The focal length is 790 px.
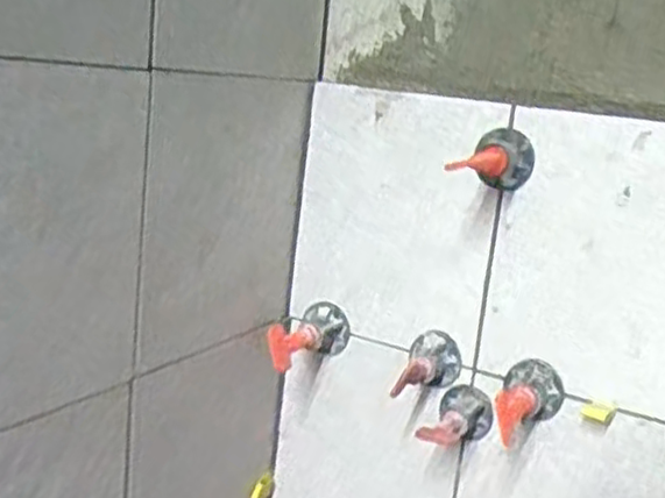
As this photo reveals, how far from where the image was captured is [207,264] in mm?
424

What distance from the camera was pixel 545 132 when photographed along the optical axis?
0.409m

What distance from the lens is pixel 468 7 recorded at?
0.443m

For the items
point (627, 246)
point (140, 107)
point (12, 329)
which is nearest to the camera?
point (12, 329)

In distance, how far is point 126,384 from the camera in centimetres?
38.4

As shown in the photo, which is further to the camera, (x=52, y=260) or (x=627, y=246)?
(x=627, y=246)

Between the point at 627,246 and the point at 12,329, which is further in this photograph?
the point at 627,246

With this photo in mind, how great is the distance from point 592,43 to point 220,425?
301 millimetres

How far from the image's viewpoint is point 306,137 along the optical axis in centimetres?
48.2

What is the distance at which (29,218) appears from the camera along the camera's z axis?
1.050 feet

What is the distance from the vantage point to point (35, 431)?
342mm

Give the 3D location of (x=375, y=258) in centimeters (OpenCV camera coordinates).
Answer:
(2.6, 0.6, 47.3)

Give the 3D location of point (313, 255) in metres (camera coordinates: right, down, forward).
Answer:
(-0.012, 0.004, 0.495)

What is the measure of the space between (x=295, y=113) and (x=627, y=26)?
19.1cm

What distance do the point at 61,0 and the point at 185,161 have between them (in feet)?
0.329

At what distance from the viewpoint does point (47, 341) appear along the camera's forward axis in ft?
1.108

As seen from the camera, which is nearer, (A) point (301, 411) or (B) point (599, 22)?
(B) point (599, 22)

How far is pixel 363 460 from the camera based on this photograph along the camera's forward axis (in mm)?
499

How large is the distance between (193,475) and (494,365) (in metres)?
0.184

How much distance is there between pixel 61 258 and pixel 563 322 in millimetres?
254

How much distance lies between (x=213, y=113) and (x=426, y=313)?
0.166 meters

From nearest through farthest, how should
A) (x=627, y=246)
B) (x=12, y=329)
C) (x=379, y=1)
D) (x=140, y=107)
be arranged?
(x=12, y=329) → (x=140, y=107) → (x=627, y=246) → (x=379, y=1)

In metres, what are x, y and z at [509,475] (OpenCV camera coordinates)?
(0.101, 0.129, 0.445)
